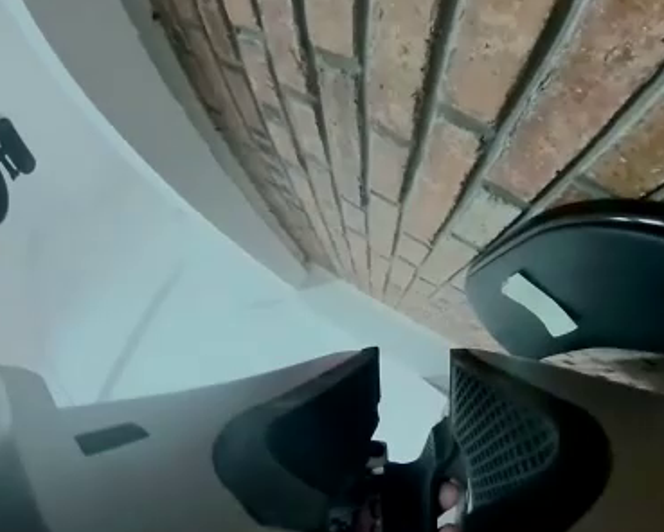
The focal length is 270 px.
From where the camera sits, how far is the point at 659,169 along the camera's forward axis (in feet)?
0.250

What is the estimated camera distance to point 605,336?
0.545 feet

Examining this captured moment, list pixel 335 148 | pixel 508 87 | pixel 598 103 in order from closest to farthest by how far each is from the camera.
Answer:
pixel 598 103
pixel 508 87
pixel 335 148

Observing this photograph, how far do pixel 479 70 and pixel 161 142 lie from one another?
0.442 m

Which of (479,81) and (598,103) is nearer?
(598,103)

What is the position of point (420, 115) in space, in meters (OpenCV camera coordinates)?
(0.063, -0.113, 0.176)

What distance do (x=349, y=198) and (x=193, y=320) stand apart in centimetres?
132.6

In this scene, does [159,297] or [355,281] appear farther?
[159,297]

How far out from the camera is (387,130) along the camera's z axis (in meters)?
0.214

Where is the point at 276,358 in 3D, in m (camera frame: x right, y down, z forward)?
(-0.261, 0.422, 1.279)

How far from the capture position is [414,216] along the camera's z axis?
32.1cm

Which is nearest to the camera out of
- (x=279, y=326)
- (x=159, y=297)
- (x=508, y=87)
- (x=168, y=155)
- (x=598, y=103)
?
(x=598, y=103)

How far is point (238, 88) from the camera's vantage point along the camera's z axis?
0.314 metres

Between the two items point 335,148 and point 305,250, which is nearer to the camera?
point 335,148

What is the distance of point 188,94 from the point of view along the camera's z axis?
0.374 metres

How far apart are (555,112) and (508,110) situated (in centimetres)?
2.9

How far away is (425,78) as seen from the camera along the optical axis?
14.3 cm

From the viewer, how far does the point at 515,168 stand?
0.515 ft

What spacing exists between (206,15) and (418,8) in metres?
0.252

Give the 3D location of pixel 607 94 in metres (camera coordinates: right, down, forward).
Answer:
(0.133, -0.083, 0.072)

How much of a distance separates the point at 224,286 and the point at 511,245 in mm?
1409

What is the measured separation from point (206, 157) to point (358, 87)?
1.236ft

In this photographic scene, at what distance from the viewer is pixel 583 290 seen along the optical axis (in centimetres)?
14.4
